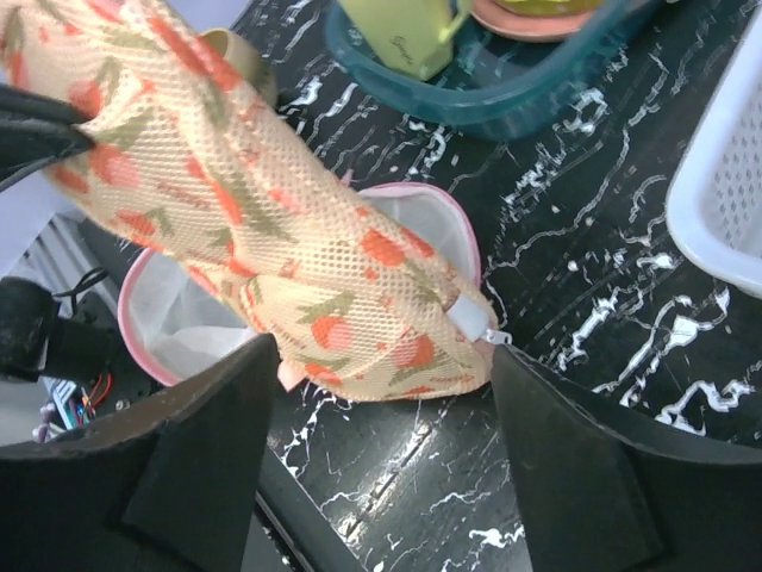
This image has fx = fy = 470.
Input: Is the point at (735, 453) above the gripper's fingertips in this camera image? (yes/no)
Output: No.
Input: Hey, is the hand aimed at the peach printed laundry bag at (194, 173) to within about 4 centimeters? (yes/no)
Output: No.
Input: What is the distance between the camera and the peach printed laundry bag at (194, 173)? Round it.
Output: Around 19 centimeters.
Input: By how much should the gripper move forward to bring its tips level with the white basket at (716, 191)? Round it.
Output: Around 10 centimeters.
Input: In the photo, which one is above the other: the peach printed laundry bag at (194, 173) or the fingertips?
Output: The peach printed laundry bag at (194, 173).
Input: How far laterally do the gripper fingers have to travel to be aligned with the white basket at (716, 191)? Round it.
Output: Right by 16 centimeters.
